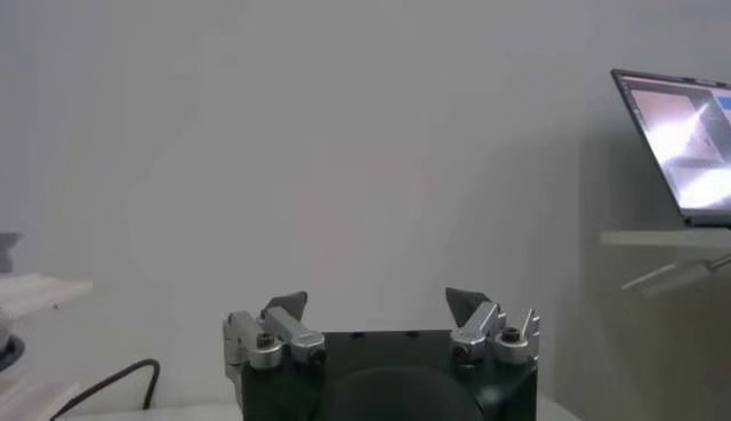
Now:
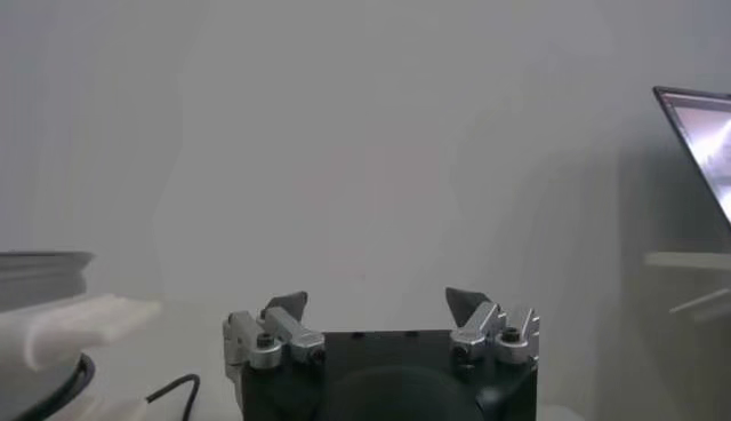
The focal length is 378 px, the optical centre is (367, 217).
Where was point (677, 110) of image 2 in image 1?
[634, 93]
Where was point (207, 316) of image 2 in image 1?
[165, 301]
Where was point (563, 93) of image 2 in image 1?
[525, 75]
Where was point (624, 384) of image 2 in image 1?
[579, 359]
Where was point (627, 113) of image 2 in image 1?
[587, 96]
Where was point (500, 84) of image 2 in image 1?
[463, 65]
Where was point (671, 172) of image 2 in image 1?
[627, 154]
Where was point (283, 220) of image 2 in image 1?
[242, 202]
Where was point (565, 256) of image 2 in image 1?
[525, 237]
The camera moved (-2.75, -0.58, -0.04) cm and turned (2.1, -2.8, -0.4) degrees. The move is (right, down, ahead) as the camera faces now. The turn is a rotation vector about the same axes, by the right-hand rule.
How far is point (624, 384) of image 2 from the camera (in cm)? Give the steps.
In image 1: (579, 359)
Lens distortion: small
Without the rotation = (579, 359) rotated by (-2.1, 2.8, 0.4) degrees = (606, 381)
Disparity in x = 606 - 624 = -18 px
Pixels from centre = 606 - 367 = 239 px
Depth = (focal length * move right - pixels from centre * move ahead) / disparity = (378 * (-2.75) - 239 * (-0.04)) / (-18) = (-1039.5 - (-9.56)) / (-18) = -1029.94 / (-18) = 57.2 cm
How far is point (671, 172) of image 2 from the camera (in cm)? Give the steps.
In image 1: (627, 154)
Lens distortion: small
Without the rotation = (627, 154) rotated by (-2.1, 2.8, 0.4) degrees = (654, 168)
Disparity in x = 654 - 671 = -17 px
Pixels from centre = 654 - 367 = 287 px
Depth = (focal length * move right - pixels from centre * move ahead) / disparity = (378 * (-2.75) - 287 * (-0.04)) / (-17) = (-1039.5 - (-11.48)) / (-17) = -1028.02 / (-17) = 60.5 cm
